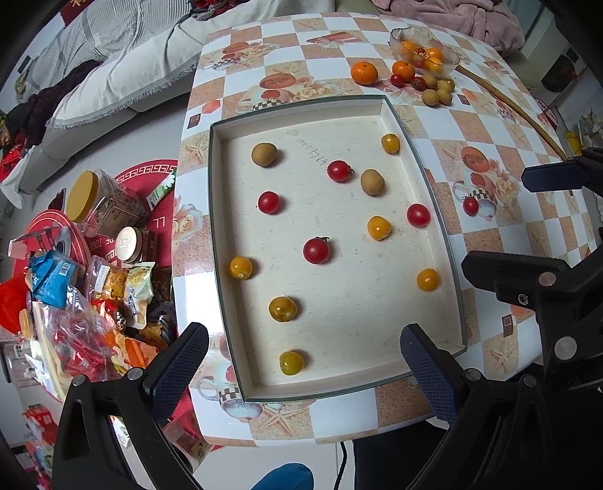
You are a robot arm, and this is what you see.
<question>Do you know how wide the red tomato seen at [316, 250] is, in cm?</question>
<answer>2.4</answer>
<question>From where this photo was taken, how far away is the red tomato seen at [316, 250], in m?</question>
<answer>0.200</answer>
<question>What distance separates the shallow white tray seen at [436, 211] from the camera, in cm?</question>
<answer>19.0</answer>
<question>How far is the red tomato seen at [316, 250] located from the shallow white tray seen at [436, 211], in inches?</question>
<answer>4.7</answer>
